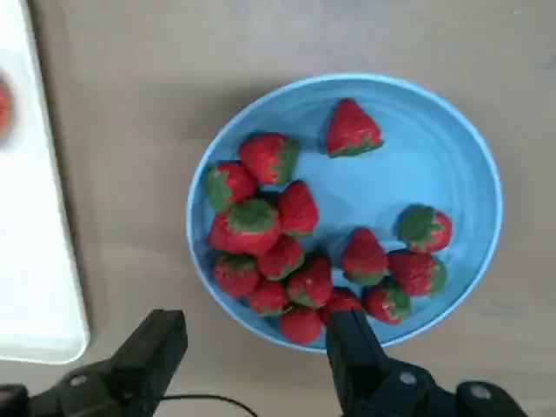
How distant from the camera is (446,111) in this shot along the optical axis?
0.18 meters

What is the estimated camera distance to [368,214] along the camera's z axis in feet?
0.76

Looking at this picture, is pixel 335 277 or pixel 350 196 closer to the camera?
pixel 350 196

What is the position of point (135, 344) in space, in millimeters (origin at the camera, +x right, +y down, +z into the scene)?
(-47, 43, 108)

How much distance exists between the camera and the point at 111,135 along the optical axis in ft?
0.73

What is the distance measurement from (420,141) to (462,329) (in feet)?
0.55

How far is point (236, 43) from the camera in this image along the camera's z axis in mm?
197

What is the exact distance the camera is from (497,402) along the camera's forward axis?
0.08 meters

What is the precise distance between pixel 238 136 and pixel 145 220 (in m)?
0.10

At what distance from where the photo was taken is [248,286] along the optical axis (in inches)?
9.01

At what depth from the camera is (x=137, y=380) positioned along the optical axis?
0.10 meters

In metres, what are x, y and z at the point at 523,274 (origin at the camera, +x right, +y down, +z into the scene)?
(0.183, 0.047, 0.251)

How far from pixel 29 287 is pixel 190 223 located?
16.9 centimetres

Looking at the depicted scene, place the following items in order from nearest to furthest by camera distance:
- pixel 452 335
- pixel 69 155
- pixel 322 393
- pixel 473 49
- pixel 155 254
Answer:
pixel 473 49, pixel 69 155, pixel 155 254, pixel 452 335, pixel 322 393

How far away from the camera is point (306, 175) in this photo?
0.730 feet

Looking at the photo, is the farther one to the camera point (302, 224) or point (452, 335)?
point (452, 335)

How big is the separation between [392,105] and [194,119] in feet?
0.40

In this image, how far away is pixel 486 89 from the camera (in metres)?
0.20

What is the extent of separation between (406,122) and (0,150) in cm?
26.8

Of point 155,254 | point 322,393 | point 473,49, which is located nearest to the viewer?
point 473,49

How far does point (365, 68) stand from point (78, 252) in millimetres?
247

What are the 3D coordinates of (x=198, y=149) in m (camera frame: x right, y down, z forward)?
(-0.055, -0.041, 0.223)
